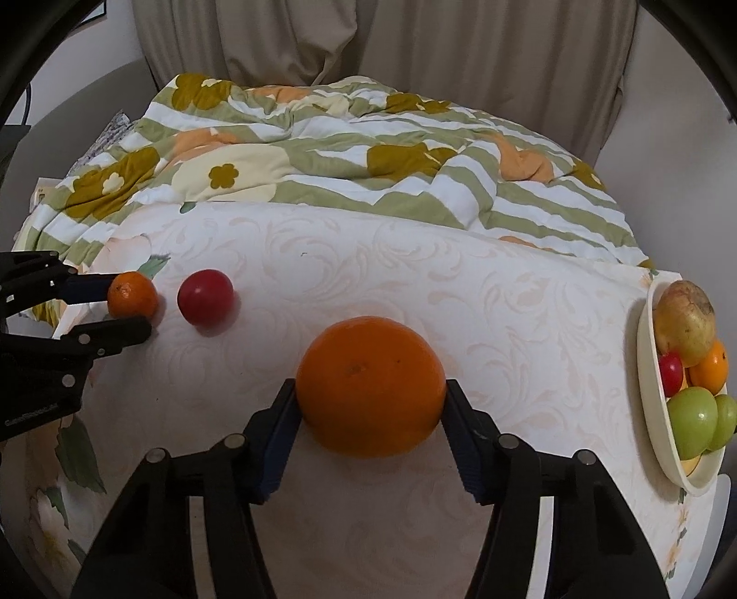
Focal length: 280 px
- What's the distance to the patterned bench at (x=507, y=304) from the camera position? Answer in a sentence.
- From the look of it, the patterned bench at (x=507, y=304) is 16 centimetres from the camera.
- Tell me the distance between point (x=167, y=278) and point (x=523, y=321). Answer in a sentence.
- The direct distance between point (x=167, y=278) and point (x=523, y=321) works out to 24 centimetres.
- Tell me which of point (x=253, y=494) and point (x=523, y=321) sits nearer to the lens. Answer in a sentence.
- In this photo, of point (x=253, y=494) and point (x=523, y=321), the one closer to the camera is point (x=253, y=494).
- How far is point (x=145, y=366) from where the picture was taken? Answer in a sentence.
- Point (x=145, y=366) lies at roughly 13 centimetres from the camera.
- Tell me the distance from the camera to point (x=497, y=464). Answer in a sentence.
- From the viewpoint of this photo, point (x=497, y=464) is 7 centimetres away.
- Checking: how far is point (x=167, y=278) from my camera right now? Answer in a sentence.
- Point (x=167, y=278) lies at roughly 16 centimetres from the camera.
